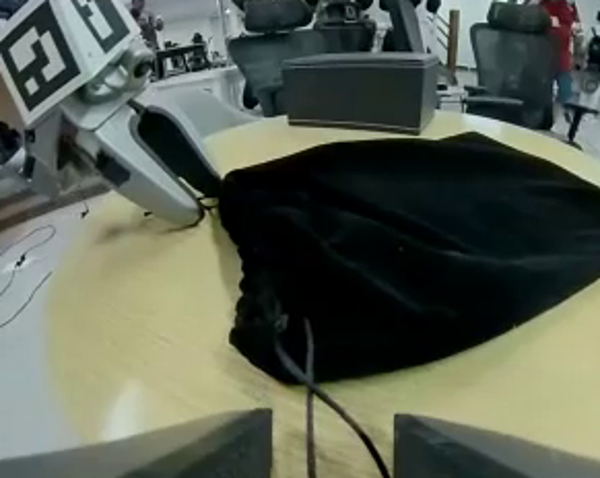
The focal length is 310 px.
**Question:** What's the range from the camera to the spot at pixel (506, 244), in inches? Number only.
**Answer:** 6.7

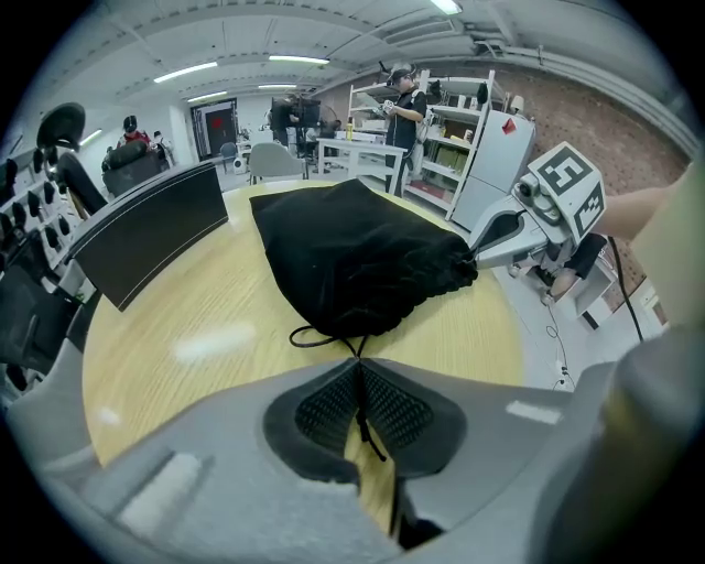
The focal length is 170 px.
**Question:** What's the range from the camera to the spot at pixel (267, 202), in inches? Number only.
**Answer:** 10.1

